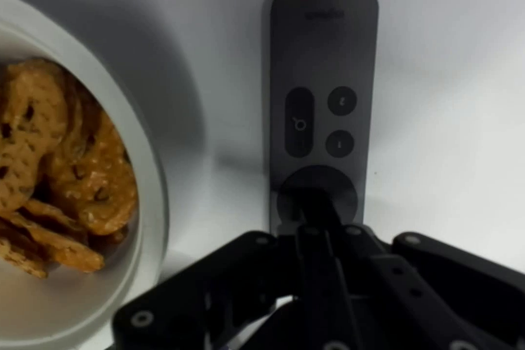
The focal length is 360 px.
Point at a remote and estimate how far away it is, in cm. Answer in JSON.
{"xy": [324, 54], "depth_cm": 15.9}
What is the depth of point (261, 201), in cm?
18.5
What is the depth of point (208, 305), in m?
0.096
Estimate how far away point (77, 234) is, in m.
0.156
